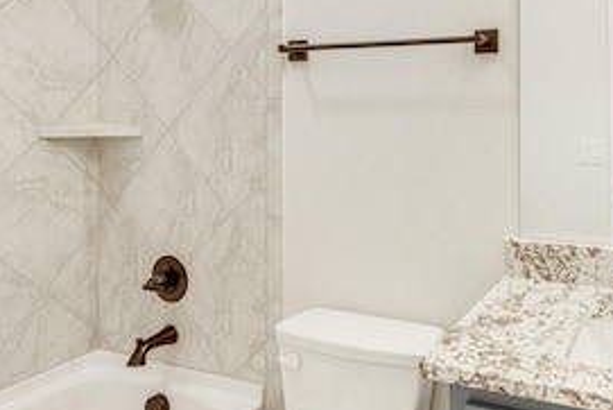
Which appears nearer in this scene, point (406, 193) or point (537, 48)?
point (537, 48)

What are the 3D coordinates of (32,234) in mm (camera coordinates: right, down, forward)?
(-843, 65, 2237)

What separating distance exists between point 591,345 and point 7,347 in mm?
1762

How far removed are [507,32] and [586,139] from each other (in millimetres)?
344

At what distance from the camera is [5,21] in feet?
6.78

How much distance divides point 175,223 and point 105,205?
32cm

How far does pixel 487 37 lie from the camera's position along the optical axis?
1500 mm

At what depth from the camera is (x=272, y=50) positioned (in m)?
1.92

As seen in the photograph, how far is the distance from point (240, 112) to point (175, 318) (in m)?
0.74

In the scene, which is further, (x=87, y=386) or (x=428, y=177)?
(x=87, y=386)

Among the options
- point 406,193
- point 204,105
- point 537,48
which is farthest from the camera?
point 204,105

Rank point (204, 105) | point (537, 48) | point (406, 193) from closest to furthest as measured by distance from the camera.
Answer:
point (537, 48), point (406, 193), point (204, 105)

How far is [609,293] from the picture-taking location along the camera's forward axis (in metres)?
1.42

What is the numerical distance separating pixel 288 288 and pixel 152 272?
0.53 metres

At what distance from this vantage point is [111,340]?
246 cm

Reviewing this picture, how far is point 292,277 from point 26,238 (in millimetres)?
874

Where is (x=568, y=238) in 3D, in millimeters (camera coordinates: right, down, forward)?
(667, 88, 1501)

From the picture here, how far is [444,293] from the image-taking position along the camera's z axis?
1722 millimetres

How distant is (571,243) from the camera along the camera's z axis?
1491 mm

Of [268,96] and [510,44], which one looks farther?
[268,96]

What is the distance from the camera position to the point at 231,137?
205 cm

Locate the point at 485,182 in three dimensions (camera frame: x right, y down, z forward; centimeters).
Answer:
(48, -6, 160)

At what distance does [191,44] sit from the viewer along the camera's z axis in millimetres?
2087
